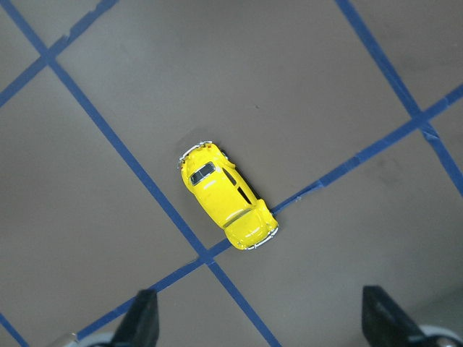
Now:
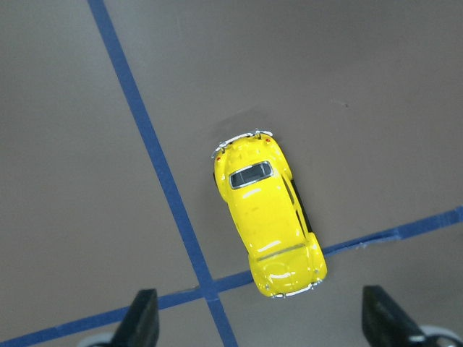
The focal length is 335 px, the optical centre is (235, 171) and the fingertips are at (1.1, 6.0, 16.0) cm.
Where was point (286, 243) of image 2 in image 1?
[239, 211]
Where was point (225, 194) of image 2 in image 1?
[192, 190]
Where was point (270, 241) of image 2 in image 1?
[229, 212]
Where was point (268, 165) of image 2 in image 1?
[212, 163]
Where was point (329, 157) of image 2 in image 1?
[257, 145]
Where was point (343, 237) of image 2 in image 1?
[285, 196]
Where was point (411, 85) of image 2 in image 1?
[296, 81]
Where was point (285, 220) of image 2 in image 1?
[231, 196]
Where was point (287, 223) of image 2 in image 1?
[233, 198]
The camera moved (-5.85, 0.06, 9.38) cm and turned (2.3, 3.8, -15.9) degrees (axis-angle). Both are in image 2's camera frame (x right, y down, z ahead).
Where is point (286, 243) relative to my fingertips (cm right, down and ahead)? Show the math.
In image 1: (239, 211)
Lens distortion: small
Without the rotation = (239, 211) rotated by (-2.3, -3.8, 15.9) degrees = (204, 221)
Disparity in x = 204 - 286 = -82 px
Pixels from centre = 204 - 235 = -31 px
Depth = (focal length · move right - pixels from centre · move ahead) / disparity = (335 · (-5.85) - (-31) · 9.38) / (-82) = (-1959.75 - (-290.78)) / (-82) = -1668.97 / (-82) = 20.4 cm
Right of the camera = (x - centre x) · depth / focal length = (286 - 235) · 20.4 / 335 = 3.1 cm
Down from the camera = (y - centre y) · depth / focal length = (243 - 171) · 20.4 / 335 = 4.4 cm
Offset = (right, down, depth) - fingertips = (3.1, 4.4, 20.4) - (1.1, 6.0, 16.0) = (2.0, -1.6, 4.4) cm
Between the fingers? no
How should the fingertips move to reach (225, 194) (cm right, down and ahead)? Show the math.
In image 1: (192, 190)
Lens distortion: small
Without the rotation = (192, 190) rotated by (-2.3, -3.8, 15.9) degrees = (164, 188)
Disparity in x = 164 - 225 = -61 px
Pixels from centre = 164 - 235 = -71 px
Depth = (focal length · move right - pixels from centre · move ahead) / disparity = (335 · (-5.85) - (-71) · 9.38) / (-61) = (-1959.75 - (-665.98)) / (-61) = -1293.77 / (-61) = 21.2 cm
Right of the camera = (x - centre x) · depth / focal length = (225 - 235) · 21.2 / 335 = -0.6 cm
Down from the camera = (y - centre y) · depth / focal length = (194 - 171) · 21.2 / 335 = 1.5 cm
Offset = (right, down, depth) - fingertips = (-0.6, 1.5, 21.2) - (1.1, 6.0, 16.0) = (-1.7, -4.5, 5.2) cm
Between the fingers? no
